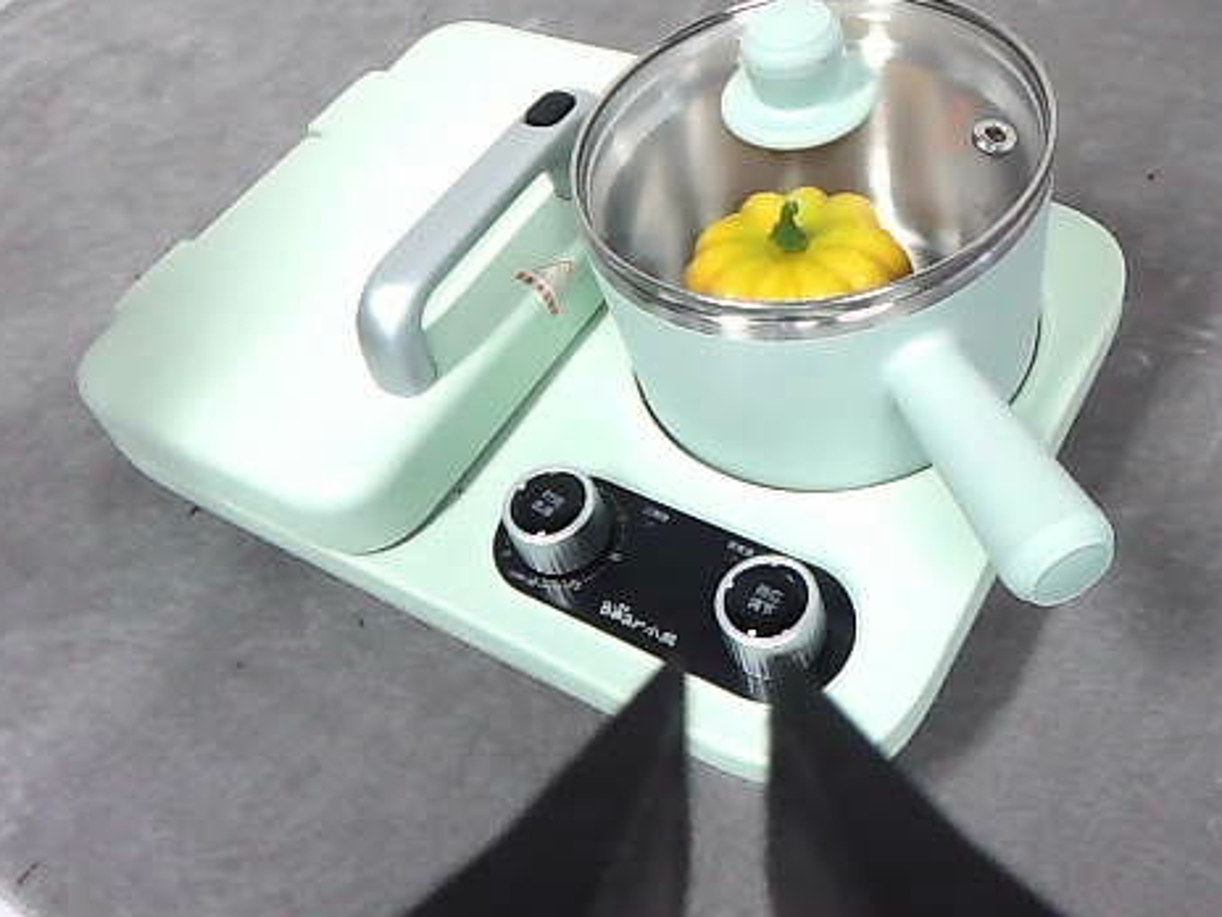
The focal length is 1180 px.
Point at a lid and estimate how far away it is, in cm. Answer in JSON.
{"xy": [820, 117], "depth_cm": 35.0}
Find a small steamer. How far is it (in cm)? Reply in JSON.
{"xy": [833, 407], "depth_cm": 36.6}
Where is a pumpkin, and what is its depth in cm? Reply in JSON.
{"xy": [799, 251], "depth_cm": 39.5}
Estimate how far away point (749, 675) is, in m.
0.364
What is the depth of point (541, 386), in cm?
45.6
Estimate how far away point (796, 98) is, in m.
0.345
